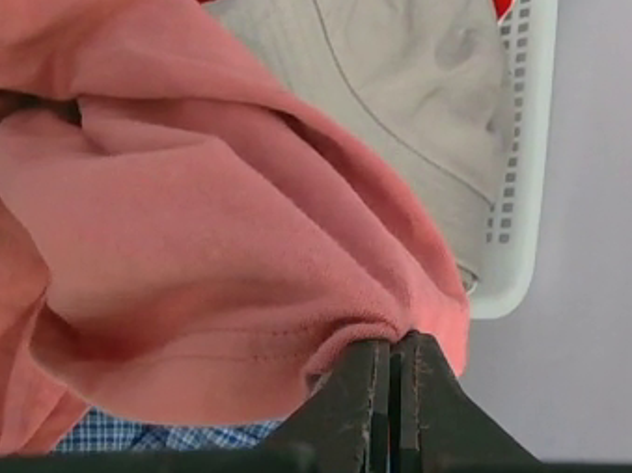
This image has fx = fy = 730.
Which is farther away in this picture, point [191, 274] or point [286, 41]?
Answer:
Point [286, 41] sits farther back.
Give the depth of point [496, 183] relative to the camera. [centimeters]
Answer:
It's about 43.5 centimetres away.
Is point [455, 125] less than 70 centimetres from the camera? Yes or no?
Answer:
yes
